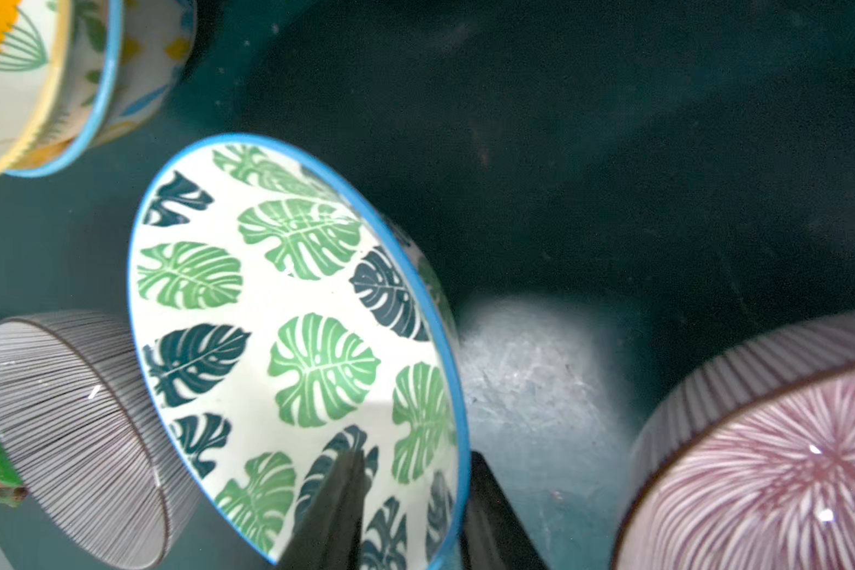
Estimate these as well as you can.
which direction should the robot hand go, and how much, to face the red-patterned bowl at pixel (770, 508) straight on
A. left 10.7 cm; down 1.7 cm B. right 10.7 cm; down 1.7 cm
B. right 10.7 cm; down 1.7 cm
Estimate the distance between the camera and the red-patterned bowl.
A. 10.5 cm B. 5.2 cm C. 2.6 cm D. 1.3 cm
A. 10.5 cm
